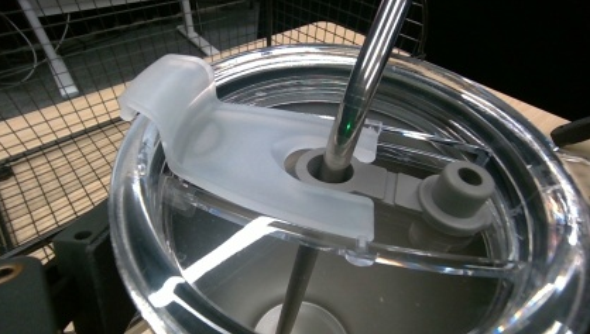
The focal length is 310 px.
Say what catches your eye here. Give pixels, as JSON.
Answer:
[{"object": "grey stopper", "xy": [458, 199]}, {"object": "metal straw", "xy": [362, 82]}]

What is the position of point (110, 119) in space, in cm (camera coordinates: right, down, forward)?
(-20.4, -5.3, 33.5)

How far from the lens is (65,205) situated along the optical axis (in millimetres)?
252

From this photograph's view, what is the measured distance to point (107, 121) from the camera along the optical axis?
0.333m

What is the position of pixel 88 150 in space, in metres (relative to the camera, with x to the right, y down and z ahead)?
(-0.206, -0.017, 0.300)

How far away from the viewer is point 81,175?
0.904 ft

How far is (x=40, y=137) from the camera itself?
307 mm

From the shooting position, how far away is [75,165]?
11.20 inches

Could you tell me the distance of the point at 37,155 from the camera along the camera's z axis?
0.290m

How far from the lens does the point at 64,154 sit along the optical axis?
0.957 feet

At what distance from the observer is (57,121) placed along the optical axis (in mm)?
327
